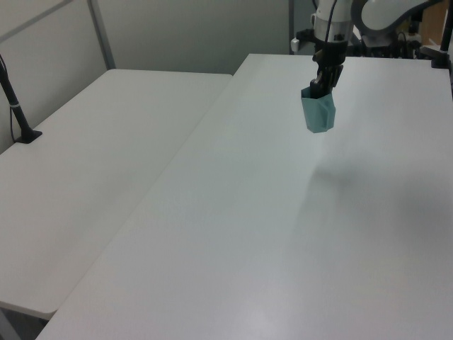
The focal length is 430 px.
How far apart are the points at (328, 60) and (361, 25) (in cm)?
16.1
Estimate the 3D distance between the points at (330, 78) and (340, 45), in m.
0.087
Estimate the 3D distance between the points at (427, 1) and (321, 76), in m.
0.293
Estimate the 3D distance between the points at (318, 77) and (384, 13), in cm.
24.0
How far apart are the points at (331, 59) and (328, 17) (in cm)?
10.1
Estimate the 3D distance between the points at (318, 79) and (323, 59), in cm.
4.9
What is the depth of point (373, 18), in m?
0.846
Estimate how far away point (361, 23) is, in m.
0.866
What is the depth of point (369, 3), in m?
0.838
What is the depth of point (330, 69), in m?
1.060
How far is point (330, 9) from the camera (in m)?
0.948
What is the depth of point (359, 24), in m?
0.870
